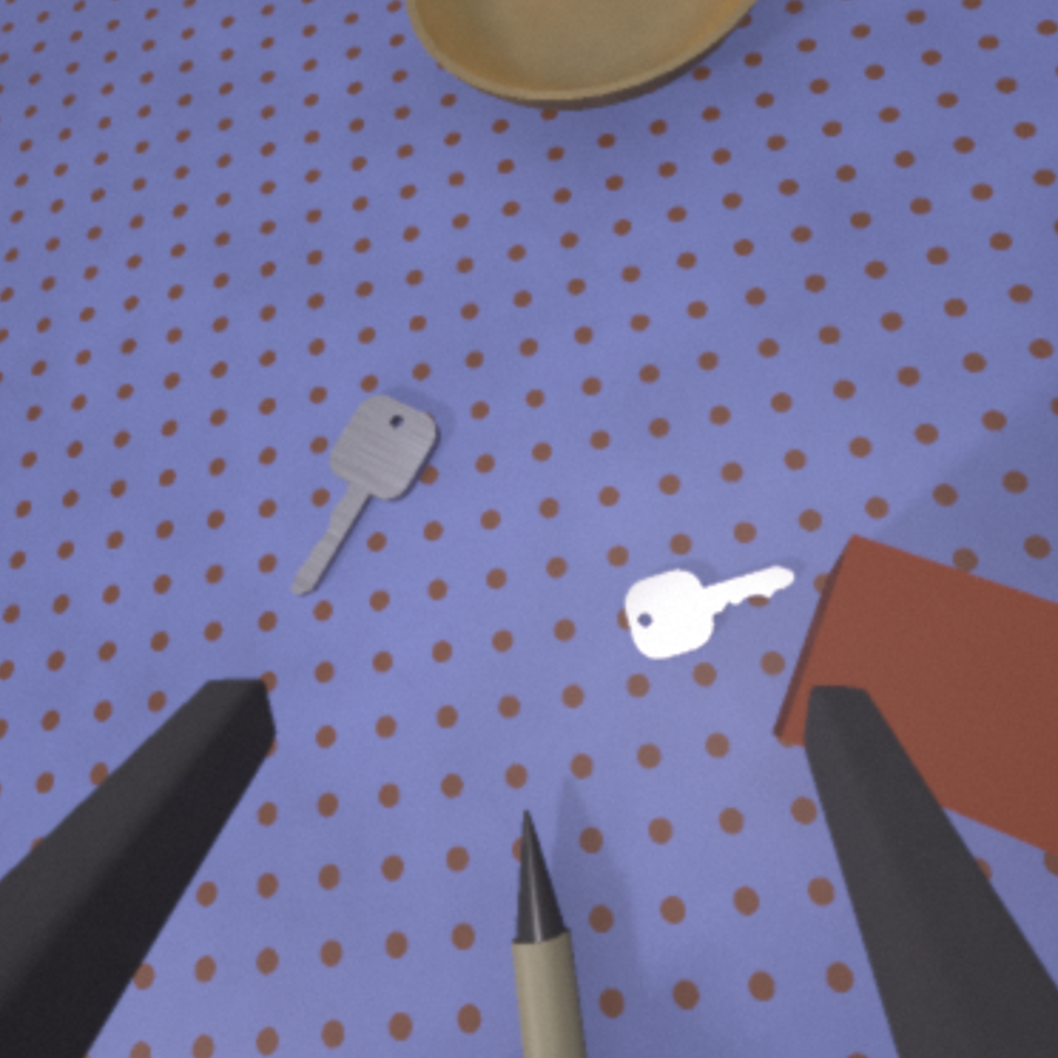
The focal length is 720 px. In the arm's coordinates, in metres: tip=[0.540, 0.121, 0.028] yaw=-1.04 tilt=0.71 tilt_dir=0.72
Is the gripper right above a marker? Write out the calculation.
Marker: pixel (553, 1030)
Where the gripper would land if lowered straight down: (638, 716)
Offset right in the image ≈ -0.016 m
Offset up in the image ≈ -0.061 m
Image right, in the arm's axes = (cos(yaw), sin(yaw)) = (cos(-1.04), sin(-1.04)) = (0.506, -0.862)
Image up, in the arm's axes = (-sin(yaw), cos(yaw)) = (0.862, 0.506)
Move = offset right · image right + offset up · image up = -0.016 · (0.506, -0.862) + (-0.061) · (0.862, 0.506) = (-0.061, -0.017) m
Goal = tip + move = (0.540, 0.121) + (-0.061, -0.017) = (0.479, 0.104) m
Distance to move = √((-0.061)² + (-0.017)²) = 0.063 m
Lined up (within 0.02 m)? 0.063 ≥ 0.02, so no
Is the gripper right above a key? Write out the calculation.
Key: pixel (689, 607)
Where the gripper would land if lowered straight down: (638, 716)
Offset right in the image ≈ 0.012 m
Offset up in the image ≈ 0.025 m
Image right, in the arm's axes = (cos(yaw), sin(yaw)) = (cos(-1.04), sin(-1.04)) = (0.506, -0.862)
Image up, in the arm's axes = (-sin(yaw), cos(yaw)) = (0.862, 0.506)
Move = offset right · image right + offset up · image up = 0.012 · (0.506, -0.862) + 0.025 · (0.862, 0.506) = (0.028, 0.002) m
Goal = tip + move = (0.540, 0.121) + (0.028, 0.002) = (0.568, 0.123) m
Distance to move = √(0.028² + 0.002²) = 0.028 m
Lined up (within 0.02 m)? 0.028 ≥ 0.02, so no
